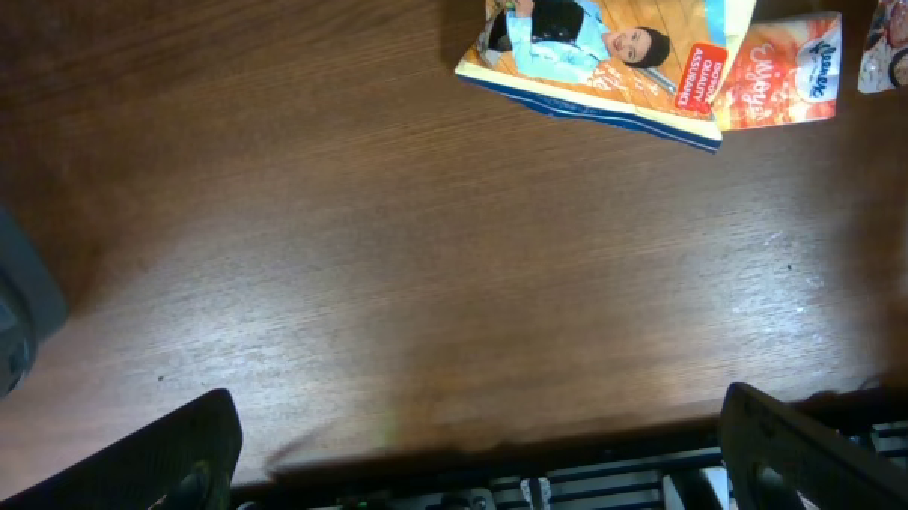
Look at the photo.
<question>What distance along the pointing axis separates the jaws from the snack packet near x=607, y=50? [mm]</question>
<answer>Approximately 162 mm</answer>
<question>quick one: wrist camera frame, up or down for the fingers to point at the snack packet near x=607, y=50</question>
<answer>Up</answer>
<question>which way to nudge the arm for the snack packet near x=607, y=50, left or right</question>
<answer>Right</answer>
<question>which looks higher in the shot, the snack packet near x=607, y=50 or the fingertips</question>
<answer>The snack packet near x=607, y=50</answer>
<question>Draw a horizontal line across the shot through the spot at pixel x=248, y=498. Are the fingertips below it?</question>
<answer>No</answer>
